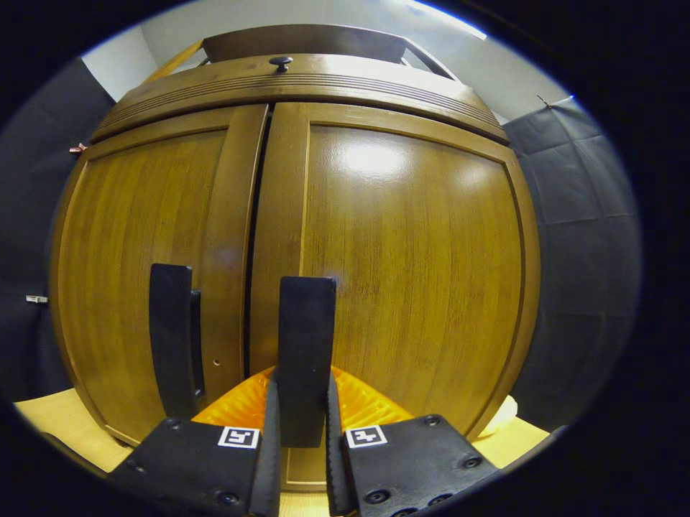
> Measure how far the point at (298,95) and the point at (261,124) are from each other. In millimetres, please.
That's roughly 55 mm.
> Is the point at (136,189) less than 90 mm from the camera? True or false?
false
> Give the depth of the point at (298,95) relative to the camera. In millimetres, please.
Looks like 163 mm.
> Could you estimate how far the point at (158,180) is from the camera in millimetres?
Estimated at 134 mm.
